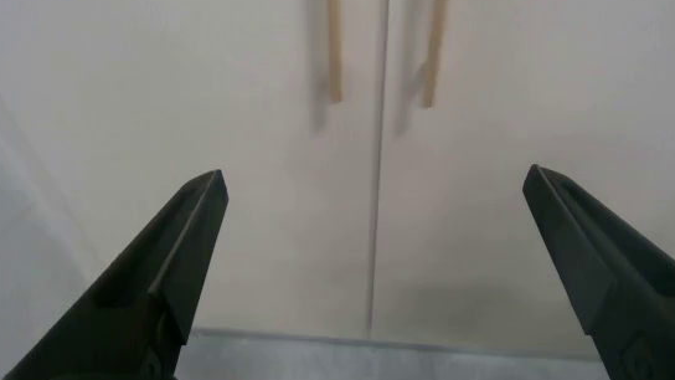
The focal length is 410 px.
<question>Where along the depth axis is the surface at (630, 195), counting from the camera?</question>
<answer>43.5 cm</answer>
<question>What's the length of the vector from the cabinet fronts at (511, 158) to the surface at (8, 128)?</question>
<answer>53.0 cm</answer>
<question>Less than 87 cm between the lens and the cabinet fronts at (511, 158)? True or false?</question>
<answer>true</answer>
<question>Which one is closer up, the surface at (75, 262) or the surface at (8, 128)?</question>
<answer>the surface at (8, 128)</answer>
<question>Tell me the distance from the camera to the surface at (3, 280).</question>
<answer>48.9 cm</answer>
